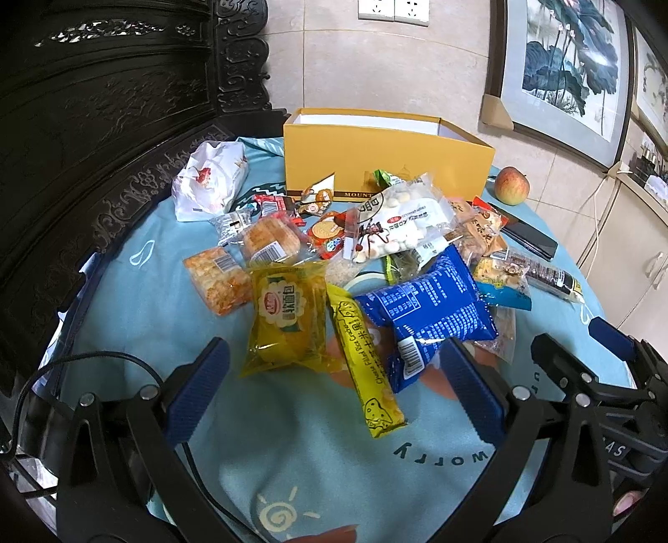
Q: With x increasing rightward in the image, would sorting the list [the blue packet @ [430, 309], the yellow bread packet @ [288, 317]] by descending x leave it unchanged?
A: Yes.
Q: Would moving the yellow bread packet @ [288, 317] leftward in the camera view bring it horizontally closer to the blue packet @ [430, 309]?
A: No.
